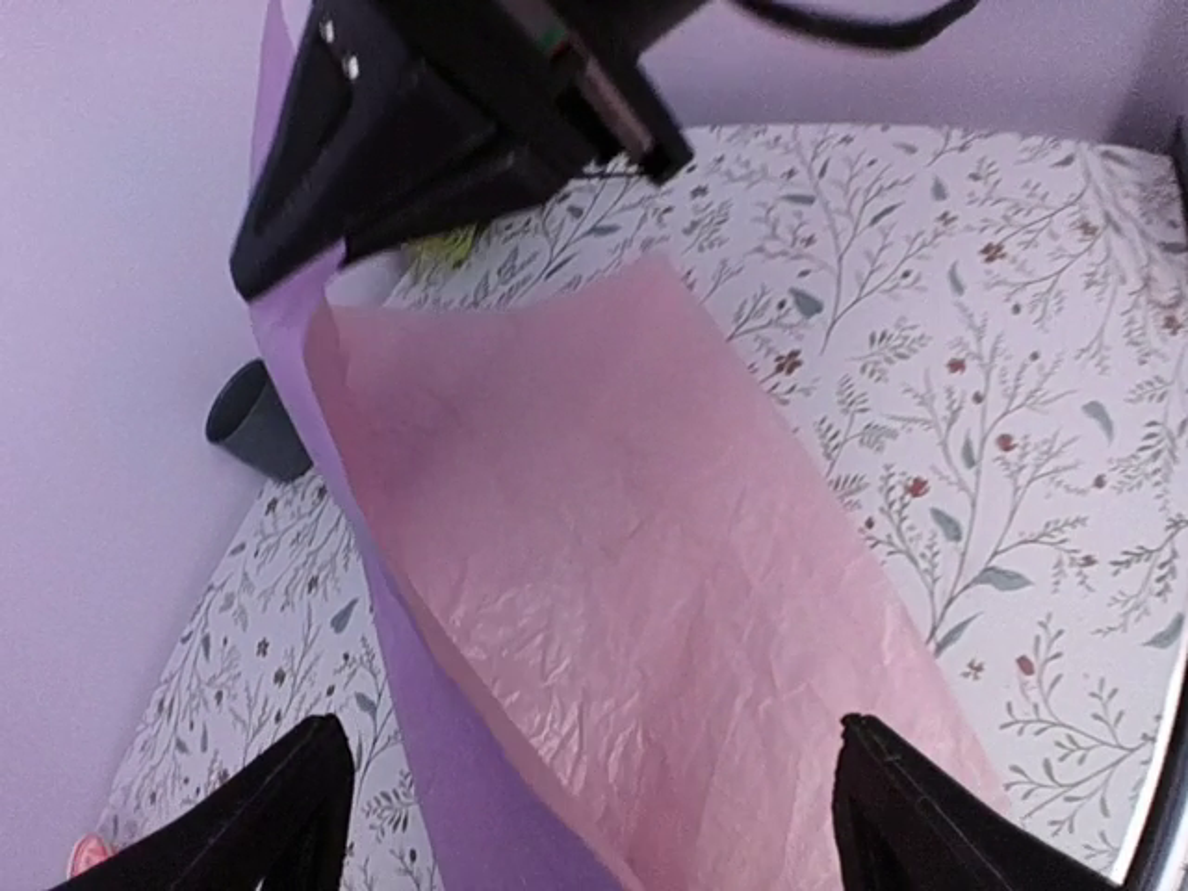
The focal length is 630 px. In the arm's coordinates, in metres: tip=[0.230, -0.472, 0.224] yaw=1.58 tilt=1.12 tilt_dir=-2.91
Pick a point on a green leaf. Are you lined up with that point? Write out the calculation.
Green leaf: at (1005, 580)
Going straight down, the gripper lands at: (780, 796)
Error right in the image: about 0.124 m
Error up in the image: about 0.080 m
Image right, in the arm's axes = (cos(yaw), sin(yaw)) = (cos(1.58), sin(1.58)) = (-0.009, 1.000)
Image up, in the arm's axes = (-sin(yaw), cos(yaw)) = (-1.000, -0.009)
Move = error right * image right + error up * image up = 0.124 * (-0.009, 1.000) + 0.080 * (-1.000, -0.009) = (-0.081, 0.123) m
Goal = tip + move = (0.230, -0.472) + (-0.081, 0.123) = (0.149, -0.349) m
Distance to move = sqrt((-0.081)^2 + 0.123^2) = 0.147 m
Lined up (within 0.02 m)? 0.147 >= 0.02, so no
